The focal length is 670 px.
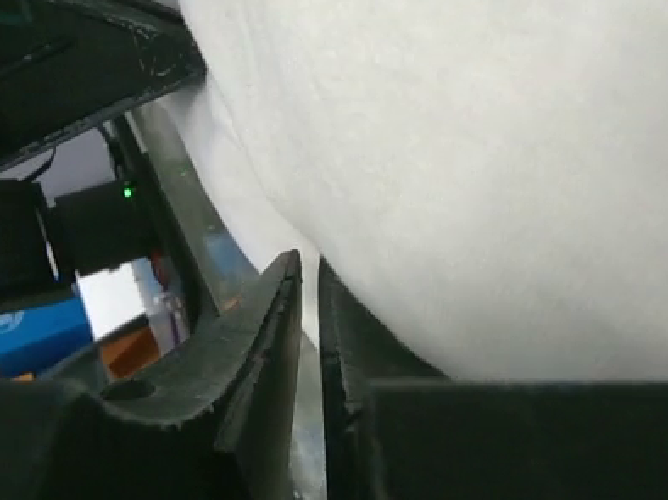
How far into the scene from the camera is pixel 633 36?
6.3 cm

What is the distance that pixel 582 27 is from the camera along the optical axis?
0.068m

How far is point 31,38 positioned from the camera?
0.176 m

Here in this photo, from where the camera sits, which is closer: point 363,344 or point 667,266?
point 667,266

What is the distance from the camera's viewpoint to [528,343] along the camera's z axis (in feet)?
0.323

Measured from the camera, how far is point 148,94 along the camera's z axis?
0.184m

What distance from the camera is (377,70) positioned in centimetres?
10.2

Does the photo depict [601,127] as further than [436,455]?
Yes

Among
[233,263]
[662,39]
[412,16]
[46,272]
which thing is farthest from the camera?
[46,272]

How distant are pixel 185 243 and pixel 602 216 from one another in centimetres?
37.7

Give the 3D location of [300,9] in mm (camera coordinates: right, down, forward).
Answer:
(-6, -41, 111)

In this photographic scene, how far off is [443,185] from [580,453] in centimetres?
7.0

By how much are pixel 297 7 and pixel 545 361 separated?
70 mm

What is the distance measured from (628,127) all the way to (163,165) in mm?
371

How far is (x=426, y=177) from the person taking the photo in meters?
0.103

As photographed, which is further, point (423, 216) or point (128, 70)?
point (128, 70)

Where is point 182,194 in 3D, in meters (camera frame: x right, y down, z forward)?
(-0.086, -0.032, 0.375)

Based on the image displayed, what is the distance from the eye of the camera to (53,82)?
0.599 feet

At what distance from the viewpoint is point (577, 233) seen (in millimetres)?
81

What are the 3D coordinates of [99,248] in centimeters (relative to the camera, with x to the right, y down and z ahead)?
(-16.5, -0.2, 46.8)

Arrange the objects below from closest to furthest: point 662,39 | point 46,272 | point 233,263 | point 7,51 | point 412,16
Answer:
point 662,39, point 412,16, point 7,51, point 233,263, point 46,272
